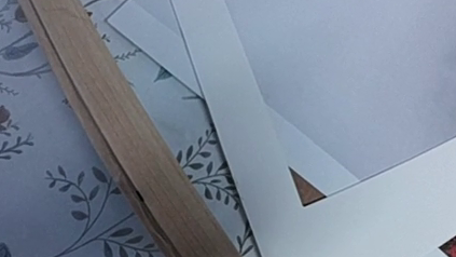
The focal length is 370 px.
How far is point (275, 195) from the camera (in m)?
0.160
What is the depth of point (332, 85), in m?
0.176
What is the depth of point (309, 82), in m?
0.173
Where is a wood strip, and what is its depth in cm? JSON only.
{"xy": [136, 154], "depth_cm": 12.7}
